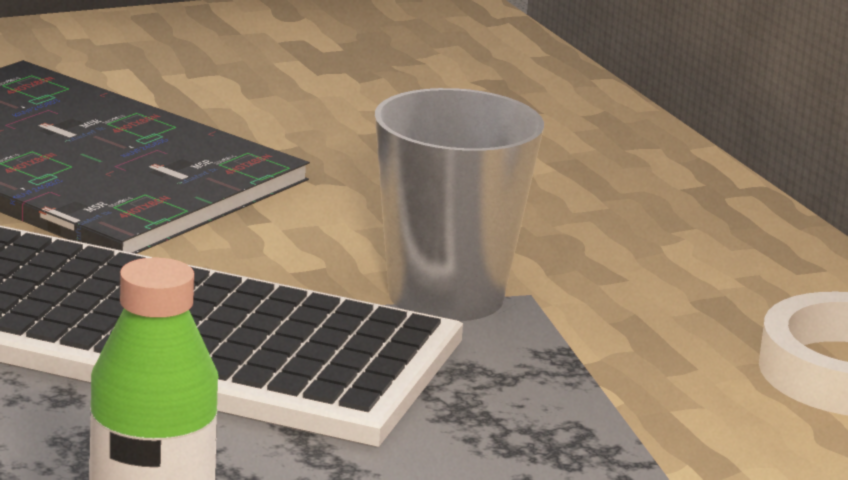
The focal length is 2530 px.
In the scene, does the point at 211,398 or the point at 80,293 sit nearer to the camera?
the point at 211,398

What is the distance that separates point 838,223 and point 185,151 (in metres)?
0.43

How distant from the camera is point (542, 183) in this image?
1564 mm

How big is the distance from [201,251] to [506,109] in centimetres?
19.4

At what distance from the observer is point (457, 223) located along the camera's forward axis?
4.409 ft

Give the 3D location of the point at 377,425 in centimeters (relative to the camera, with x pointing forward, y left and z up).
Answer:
(123.5, 2.3, -9.1)

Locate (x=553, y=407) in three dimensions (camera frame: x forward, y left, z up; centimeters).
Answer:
(129.2, -6.6, -8.6)

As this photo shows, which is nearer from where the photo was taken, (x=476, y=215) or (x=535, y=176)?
(x=476, y=215)

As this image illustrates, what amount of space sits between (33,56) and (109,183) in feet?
0.83

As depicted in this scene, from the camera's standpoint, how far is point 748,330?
1.39m

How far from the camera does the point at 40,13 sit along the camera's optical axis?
5.870 ft

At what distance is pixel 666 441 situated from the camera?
1267 mm

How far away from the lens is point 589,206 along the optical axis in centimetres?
153.6

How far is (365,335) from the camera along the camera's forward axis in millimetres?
1317

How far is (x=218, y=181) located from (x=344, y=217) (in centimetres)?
7.8

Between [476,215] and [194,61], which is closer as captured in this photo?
[476,215]

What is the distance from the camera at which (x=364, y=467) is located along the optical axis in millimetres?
1222
